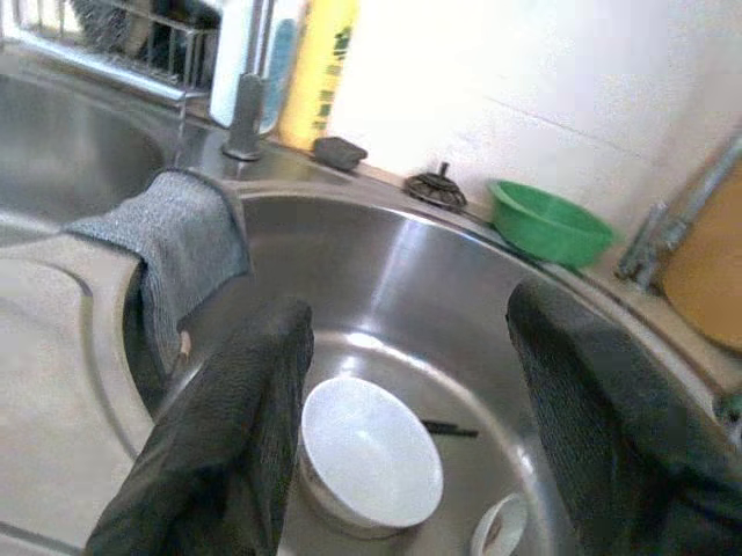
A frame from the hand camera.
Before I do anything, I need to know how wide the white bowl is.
137mm

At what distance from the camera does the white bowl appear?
399mm

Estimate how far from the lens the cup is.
379mm

